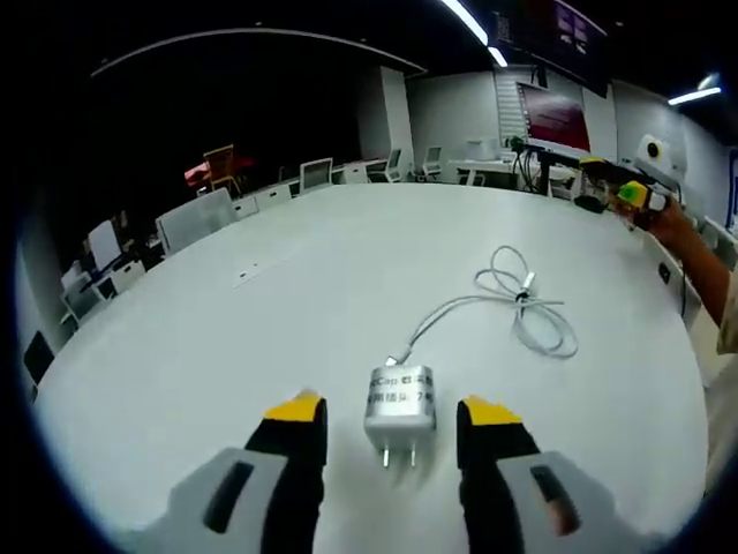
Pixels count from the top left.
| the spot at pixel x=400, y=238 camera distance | 38.2 cm |
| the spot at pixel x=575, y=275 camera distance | 23.4 cm |
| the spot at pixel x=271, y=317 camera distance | 24.1 cm |
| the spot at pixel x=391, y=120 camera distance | 320.3 cm |
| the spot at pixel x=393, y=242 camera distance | 37.0 cm |
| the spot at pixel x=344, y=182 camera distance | 263.6 cm |
